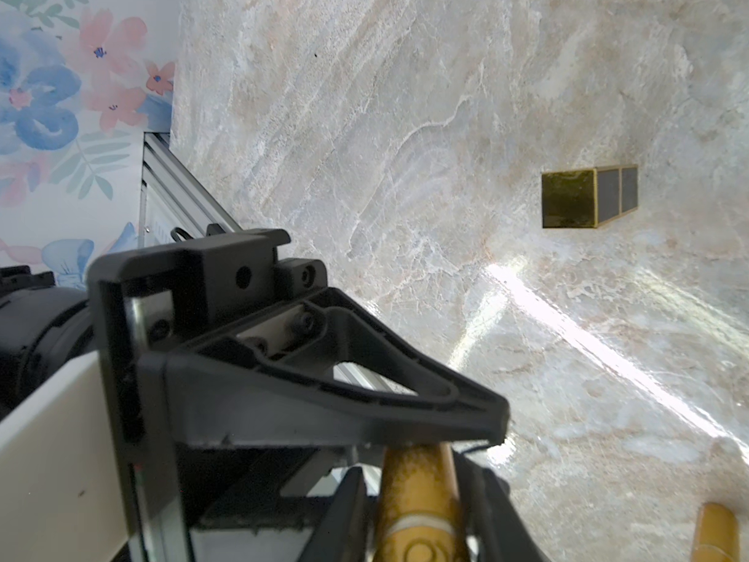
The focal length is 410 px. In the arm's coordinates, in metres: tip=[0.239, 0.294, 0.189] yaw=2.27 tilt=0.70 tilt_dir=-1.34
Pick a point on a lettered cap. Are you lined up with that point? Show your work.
Lettered cap: pixel (424, 559)
Spot straight below the gripper: (428, 488)
Gap right in the picture ≈ 0.011 m
Gap up in the picture ≈ 0.002 m
Picture right, in the arm's axes = (cos(yaw), sin(yaw)) = (cos(2.27), sin(2.27)) = (-0.644, 0.765)
Picture up, in the arm's axes = (-sin(yaw), cos(yaw)) = (-0.765, -0.644)
Move = gap right * picture right + gap up * picture up = 0.011 * (-0.644, 0.765) + 0.002 * (-0.765, -0.644) = (-0.009, 0.007) m
New position = tip + move = (0.239, 0.294) + (-0.009, 0.007) = (0.230, 0.301) m
Length of the move = sqrt((-0.009)^2 + 0.007^2) = 0.011 m
Lined up (within 0.02 m)? 0.011 < 0.02, so yes
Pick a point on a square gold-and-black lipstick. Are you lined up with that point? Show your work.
Square gold-and-black lipstick: pixel (588, 195)
Spot straight below the gripper: (428, 488)
Gap right in the picture ≈ 0.002 m
Gap up in the picture ≈ 0.060 m
Picture right, in the arm's axes = (cos(yaw), sin(yaw)) = (cos(2.27), sin(2.27)) = (-0.644, 0.765)
Picture up, in the arm's axes = (-sin(yaw), cos(yaw)) = (-0.765, -0.644)
Move = gap right * picture right + gap up * picture up = 0.002 * (-0.644, 0.765) + 0.060 * (-0.765, -0.644) = (-0.047, -0.037) m
New position = tip + move = (0.239, 0.294) + (-0.047, -0.037) = (0.192, 0.257) m
Length of the move = sqrt((-0.047)^2 + (-0.037)^2) = 0.060 m
Lined up (within 0.02 m)? 0.060 >= 0.02, so no
